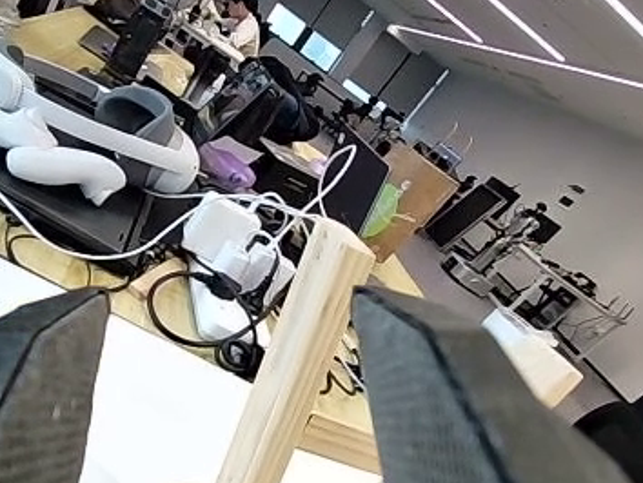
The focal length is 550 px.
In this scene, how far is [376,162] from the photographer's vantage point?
87.8 cm

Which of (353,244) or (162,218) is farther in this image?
(162,218)

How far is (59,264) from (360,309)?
1.601 feet

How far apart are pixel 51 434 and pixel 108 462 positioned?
0.327 meters

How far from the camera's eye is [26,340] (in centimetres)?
6.5

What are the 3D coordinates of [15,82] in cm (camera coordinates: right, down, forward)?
(-32.9, -17.2, 56.5)

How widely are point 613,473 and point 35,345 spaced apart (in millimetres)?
67

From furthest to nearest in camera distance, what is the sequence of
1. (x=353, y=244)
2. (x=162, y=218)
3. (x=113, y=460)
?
(x=162, y=218) → (x=113, y=460) → (x=353, y=244)

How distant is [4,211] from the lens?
517 millimetres

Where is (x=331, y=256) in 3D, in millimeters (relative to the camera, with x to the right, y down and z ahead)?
(4, 7, 255)

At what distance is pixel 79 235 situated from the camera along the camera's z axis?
53.8 centimetres

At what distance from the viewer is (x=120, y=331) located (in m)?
0.477

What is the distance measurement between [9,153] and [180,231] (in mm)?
226

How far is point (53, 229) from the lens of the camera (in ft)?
1.737

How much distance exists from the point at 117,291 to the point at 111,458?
0.218 meters

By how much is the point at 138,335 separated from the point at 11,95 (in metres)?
0.302

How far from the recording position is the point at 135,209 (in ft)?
2.128

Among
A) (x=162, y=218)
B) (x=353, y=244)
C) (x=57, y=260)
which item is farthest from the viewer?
(x=162, y=218)

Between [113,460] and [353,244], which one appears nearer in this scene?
[353,244]

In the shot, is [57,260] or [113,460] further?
[57,260]

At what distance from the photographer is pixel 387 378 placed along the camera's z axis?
8.5cm

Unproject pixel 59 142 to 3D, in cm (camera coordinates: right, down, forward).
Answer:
(-29.2, -11.2, 58.7)

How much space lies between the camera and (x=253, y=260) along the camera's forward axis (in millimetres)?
651
